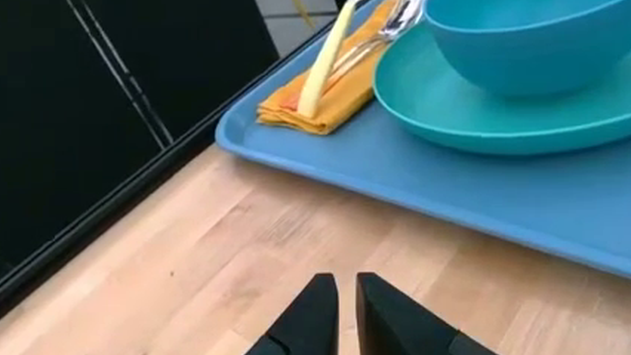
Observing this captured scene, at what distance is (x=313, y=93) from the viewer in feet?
1.476

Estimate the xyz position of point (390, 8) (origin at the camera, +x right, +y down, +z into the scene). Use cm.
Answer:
(8.6, -19.5, 57.0)

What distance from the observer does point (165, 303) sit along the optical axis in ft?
1.083

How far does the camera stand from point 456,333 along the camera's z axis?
75mm

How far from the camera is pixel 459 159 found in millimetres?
343

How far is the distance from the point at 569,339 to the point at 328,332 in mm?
191

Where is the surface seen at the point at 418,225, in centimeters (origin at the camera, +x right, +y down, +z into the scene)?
(6.5, 3.1, 30.9)

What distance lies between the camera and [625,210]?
262 mm

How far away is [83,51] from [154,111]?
1.324ft

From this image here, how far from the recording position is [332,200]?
0.358m

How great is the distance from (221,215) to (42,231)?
1.977 meters

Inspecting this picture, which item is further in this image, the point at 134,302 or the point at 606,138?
the point at 134,302

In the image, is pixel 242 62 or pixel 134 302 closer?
pixel 134 302

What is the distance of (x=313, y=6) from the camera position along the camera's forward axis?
11.158 ft

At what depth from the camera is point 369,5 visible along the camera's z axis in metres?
0.598

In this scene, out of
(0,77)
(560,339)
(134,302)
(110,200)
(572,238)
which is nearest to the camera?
(560,339)

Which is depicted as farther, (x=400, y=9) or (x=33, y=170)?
(x=33, y=170)

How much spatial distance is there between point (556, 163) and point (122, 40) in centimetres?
208.1

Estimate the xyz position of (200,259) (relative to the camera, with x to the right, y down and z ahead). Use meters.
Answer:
(-0.087, 0.062, 0.357)

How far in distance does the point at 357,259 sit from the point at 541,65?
0.164 m

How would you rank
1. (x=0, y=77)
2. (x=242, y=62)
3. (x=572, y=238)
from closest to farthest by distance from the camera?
(x=572, y=238), (x=0, y=77), (x=242, y=62)

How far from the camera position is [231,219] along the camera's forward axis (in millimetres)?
383

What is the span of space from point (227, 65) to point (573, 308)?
2386 mm
